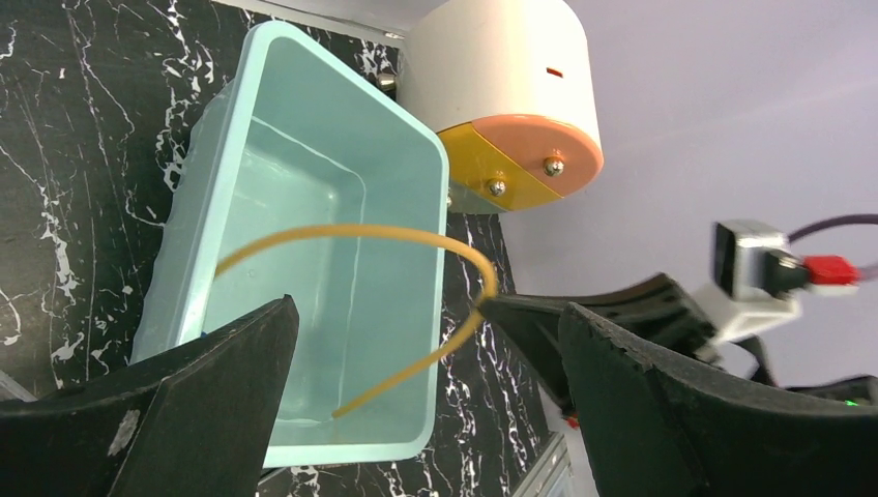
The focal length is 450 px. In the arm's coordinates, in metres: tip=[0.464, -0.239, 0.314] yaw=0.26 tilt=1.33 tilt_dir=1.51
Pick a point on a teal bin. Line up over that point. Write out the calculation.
Teal bin: pixel (312, 154)
Spot straight below the gripper: (110, 348)
Gap right in the picture ~ 0.128 m
Gap up in the picture ~ 0.198 m
Picture right, in the arm's axes = (cos(yaw), sin(yaw)) = (cos(0.26), sin(0.26)) = (0.966, 0.257)
Picture up, in the arm's axes = (-sin(yaw), cos(yaw)) = (-0.257, 0.966)
Move = gap right * picture right + gap up * picture up = 0.128 * (0.966, 0.257) + 0.198 * (-0.257, 0.966) = (0.073, 0.224) m
Target = tip + move = (0.464, -0.239) + (0.073, 0.224) = (0.537, -0.015) m
Distance to move = sqrt(0.073**2 + 0.224**2) = 0.236 m
Lined up before moving (within 0.02 m)? 0.236 >= 0.02, so no
